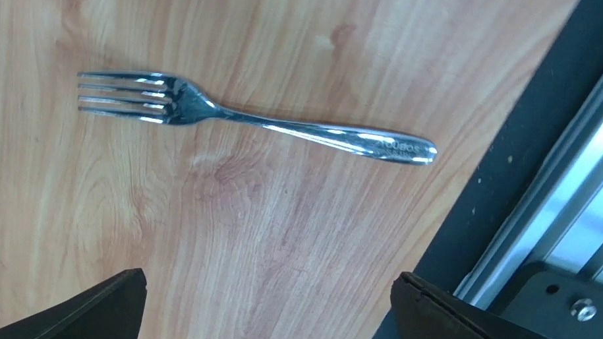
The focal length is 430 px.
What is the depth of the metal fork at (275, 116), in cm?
20.6
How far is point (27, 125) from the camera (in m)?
0.216
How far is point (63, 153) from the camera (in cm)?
22.1
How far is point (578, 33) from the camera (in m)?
0.176
